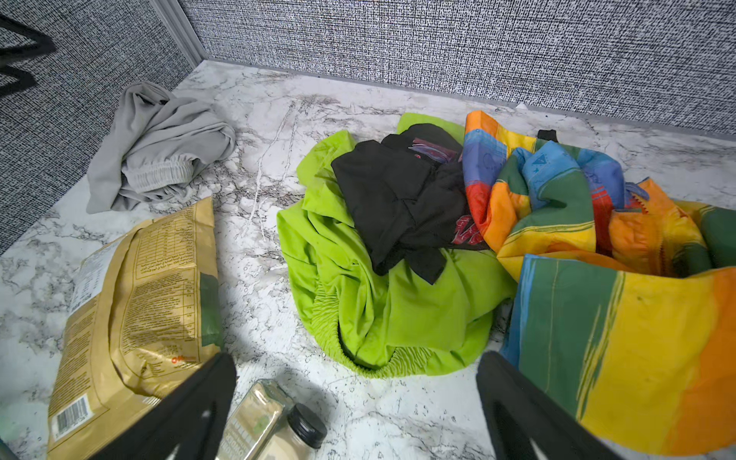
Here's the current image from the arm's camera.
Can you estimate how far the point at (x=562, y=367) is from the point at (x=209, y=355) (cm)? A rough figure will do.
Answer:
34cm
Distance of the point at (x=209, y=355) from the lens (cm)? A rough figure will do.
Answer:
28cm
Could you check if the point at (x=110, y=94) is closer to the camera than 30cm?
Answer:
No
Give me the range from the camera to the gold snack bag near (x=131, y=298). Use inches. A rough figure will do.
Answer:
12in
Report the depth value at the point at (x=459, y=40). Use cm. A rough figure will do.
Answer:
46cm
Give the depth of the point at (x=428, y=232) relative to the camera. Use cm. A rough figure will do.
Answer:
27cm
